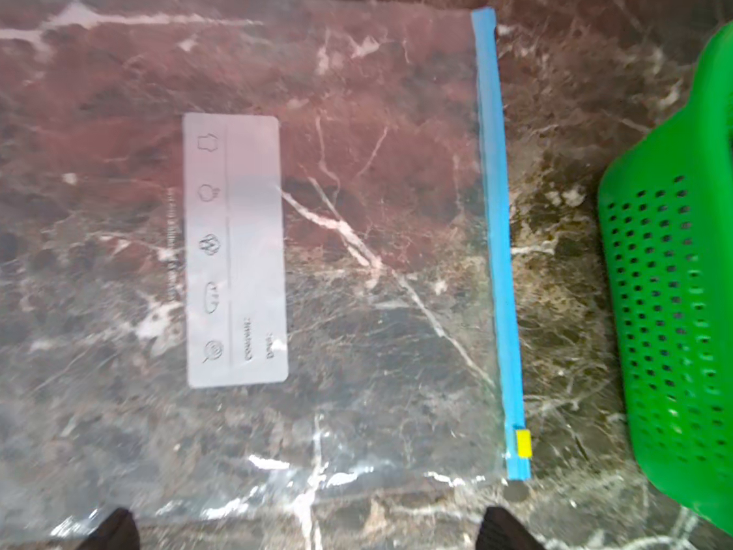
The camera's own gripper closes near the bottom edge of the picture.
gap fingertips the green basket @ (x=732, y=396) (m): 0.198
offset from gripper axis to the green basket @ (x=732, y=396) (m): 0.178 to the right, 0.034 down
